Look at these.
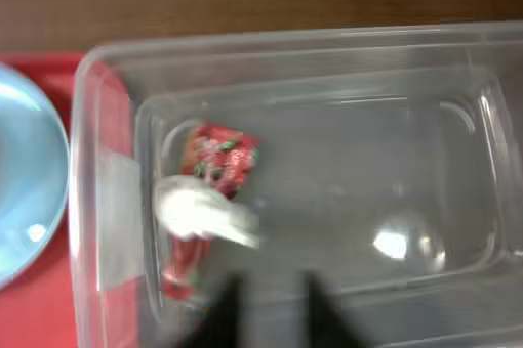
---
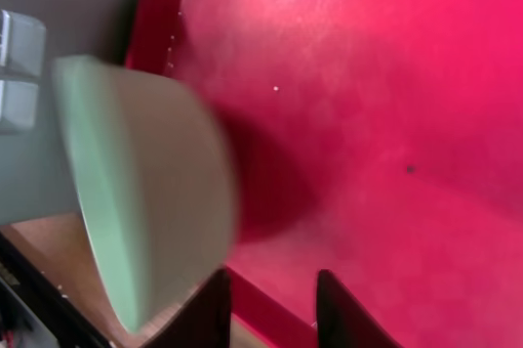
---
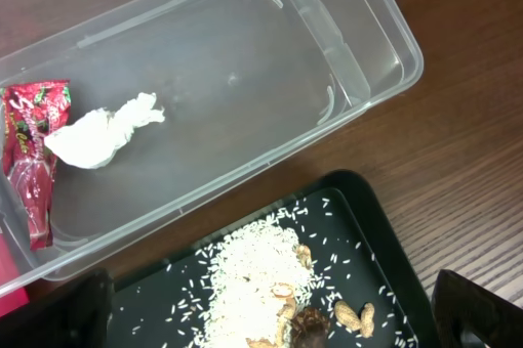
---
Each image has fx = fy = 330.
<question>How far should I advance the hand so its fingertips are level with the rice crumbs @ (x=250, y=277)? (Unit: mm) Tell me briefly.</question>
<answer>140 mm forward.</answer>
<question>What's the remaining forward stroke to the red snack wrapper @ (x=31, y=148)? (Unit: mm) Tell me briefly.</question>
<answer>About 171 mm, forward only.</answer>
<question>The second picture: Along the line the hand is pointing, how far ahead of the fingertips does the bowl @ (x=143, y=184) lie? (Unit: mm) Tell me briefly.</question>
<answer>Around 24 mm to go.</answer>
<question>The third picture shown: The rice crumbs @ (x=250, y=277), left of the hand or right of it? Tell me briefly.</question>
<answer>It's left for the rice crumbs @ (x=250, y=277).</answer>
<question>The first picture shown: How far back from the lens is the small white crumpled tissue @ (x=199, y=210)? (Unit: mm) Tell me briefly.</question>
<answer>Maybe 236 mm.</answer>
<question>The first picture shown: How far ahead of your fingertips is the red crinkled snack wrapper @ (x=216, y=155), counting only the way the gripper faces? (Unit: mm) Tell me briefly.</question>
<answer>Roughly 168 mm ahead of the tips.</answer>
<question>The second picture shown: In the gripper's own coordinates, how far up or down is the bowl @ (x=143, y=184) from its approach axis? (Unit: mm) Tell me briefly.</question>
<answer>Go 19 mm up.</answer>
